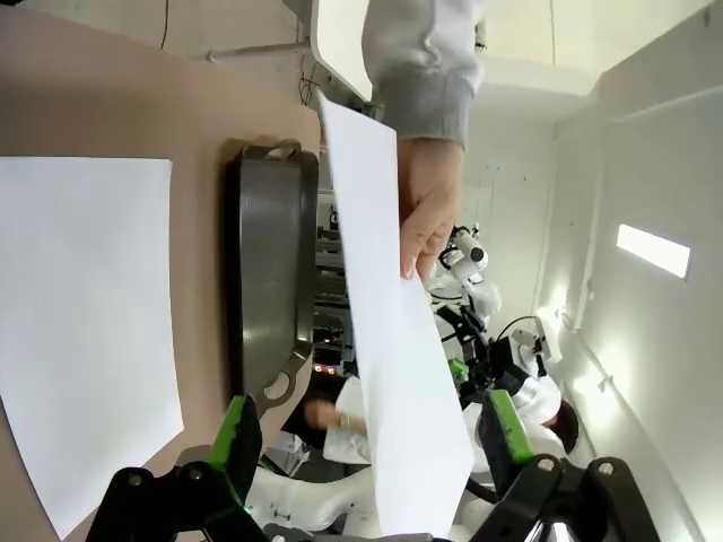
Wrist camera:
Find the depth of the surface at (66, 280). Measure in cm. 24.8cm
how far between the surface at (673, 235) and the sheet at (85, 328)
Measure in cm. 285.7cm
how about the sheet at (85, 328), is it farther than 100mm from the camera yep
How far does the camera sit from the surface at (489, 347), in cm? 60.4cm
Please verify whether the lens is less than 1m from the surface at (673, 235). nope
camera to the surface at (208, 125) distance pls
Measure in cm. 41.0cm
